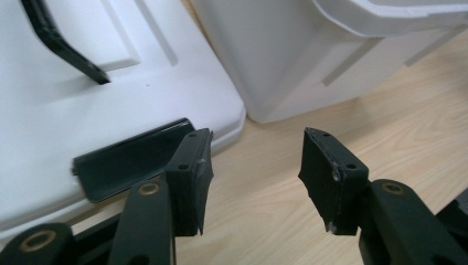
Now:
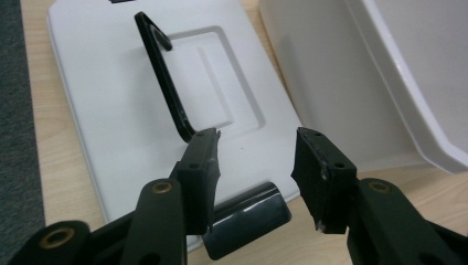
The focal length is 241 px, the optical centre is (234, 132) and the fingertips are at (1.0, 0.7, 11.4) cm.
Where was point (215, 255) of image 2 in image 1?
[95, 195]
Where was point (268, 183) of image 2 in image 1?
[181, 119]
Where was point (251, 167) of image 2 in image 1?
[159, 104]
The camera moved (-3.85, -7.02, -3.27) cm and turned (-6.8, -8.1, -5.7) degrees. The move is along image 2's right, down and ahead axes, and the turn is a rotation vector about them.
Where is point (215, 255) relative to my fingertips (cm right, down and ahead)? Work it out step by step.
In image 1: (95, 195)
Lens distortion: small
Without the rotation = (95, 195) rotated by (6.8, 8.1, 5.7) degrees = (136, 151)
Parallax in y = 151 - 255 = -104 px
Pixels from centre = 151 - 132 = 19 px
Depth = (focal length * move down - pixels from centre * move ahead) / parallax = (241 * (-7.02) - 19 * (-3.27)) / (-104) = (-1691.82 - (-62.13)) / (-104) = -1629.69 / (-104) = 15.7 cm
Right of the camera = (x - centre x) * depth / focal length = (215 - 234) * 15.7 / 241 = -1.2 cm
Down from the camera = (y - centre y) * depth / focal length = (255 - 132) * 15.7 / 241 = 8.0 cm
Offset = (right, down, depth) - fingertips = (-1.2, 8.0, 15.7) - (1.0, 0.7, 11.4) = (-2.2, 7.3, 4.3) cm
Would closing now pinch that exact spot? no
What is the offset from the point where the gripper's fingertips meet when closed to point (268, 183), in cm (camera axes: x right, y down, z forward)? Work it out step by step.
In image 1: (181, 119)
Lens distortion: small
Without the rotation = (181, 119) rotated by (6.8, 8.1, 5.7) degrees = (218, 87)
Parallax in y = 87 - 183 = -96 px
Pixels from centre = 87 - 132 = -45 px
Depth = (focal length * move down - pixels from centre * move ahead) / parallax = (241 * (-7.02) - (-45) * (-3.27)) / (-96) = (-1691.82 - 147.15) / (-96) = -1838.97 / (-96) = 19.2 cm
Right of the camera = (x - centre x) * depth / focal length = (268 - 234) * 19.2 / 241 = 2.7 cm
Down from the camera = (y - centre y) * depth / focal length = (183 - 132) * 19.2 / 241 = 4.1 cm
Offset = (right, down, depth) - fingertips = (2.7, 4.1, 19.2) - (1.0, 0.7, 11.4) = (1.7, 3.4, 7.8) cm
Would closing now pinch that exact spot? no
